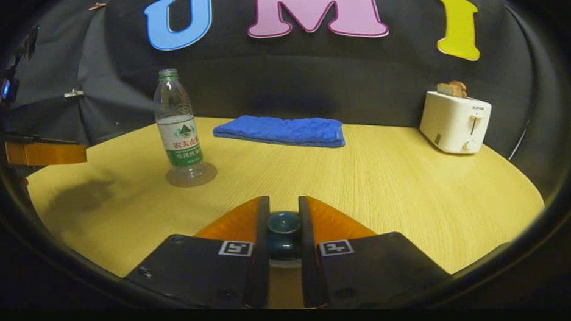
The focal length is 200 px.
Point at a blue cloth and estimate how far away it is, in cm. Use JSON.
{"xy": [304, 131], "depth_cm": 51.2}
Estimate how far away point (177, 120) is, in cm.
28.5
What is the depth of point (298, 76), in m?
0.553
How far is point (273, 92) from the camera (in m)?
0.605
